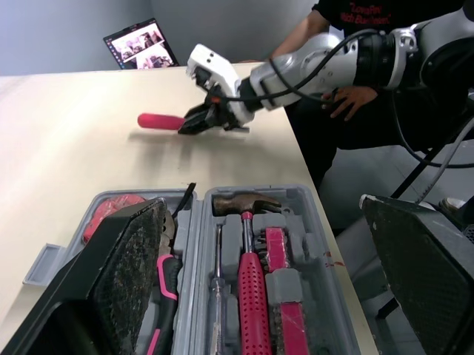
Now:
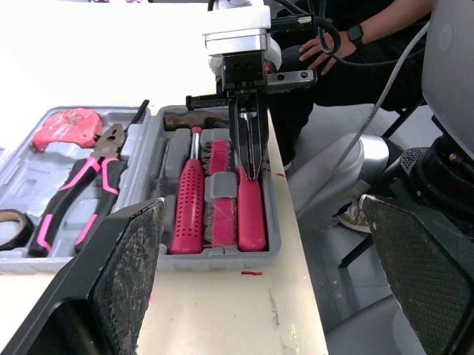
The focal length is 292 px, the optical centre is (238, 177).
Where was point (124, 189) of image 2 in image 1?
[184, 295]
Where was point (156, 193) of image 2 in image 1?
[217, 296]
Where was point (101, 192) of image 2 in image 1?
[158, 296]
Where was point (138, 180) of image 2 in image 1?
[197, 283]
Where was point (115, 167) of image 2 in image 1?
[171, 265]
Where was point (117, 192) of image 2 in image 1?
[176, 297]
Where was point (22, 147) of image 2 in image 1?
[74, 243]
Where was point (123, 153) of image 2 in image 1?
[176, 247]
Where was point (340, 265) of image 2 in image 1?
[377, 316]
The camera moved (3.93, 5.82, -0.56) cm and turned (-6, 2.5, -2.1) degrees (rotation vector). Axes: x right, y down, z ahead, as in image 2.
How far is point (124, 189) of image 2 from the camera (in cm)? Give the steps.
Same point in image 1: (184, 295)
Lens distortion: small
Without the rotation = (184, 295) rotated by (6, -2.5, 2.1) degrees = (169, 259)
Parallax in y = 259 - 189 = 70 px
Pixels from centre = 259 - 177 = 82 px
Depth = (focal length × move down - pixels from centre × move ahead) / parallax = (292 × 5.82 - 82 × (-0.56)) / 70 = (1699.44 - (-45.92)) / 70 = 1745.36 / 70 = 24.9 cm
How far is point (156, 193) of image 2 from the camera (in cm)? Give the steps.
Same point in image 1: (217, 296)
Lens distortion: small
Without the rotation = (217, 296) rotated by (6, -2.5, 2.1) degrees = (201, 261)
Parallax in y = 261 - 193 = 68 px
Pixels from centre = 261 - 177 = 84 px
Depth = (focal length × move down - pixels from centre × move ahead) / parallax = (292 × 5.82 - 84 × (-0.56)) / 68 = (1699.44 - (-47.04)) / 68 = 1746.48 / 68 = 25.7 cm
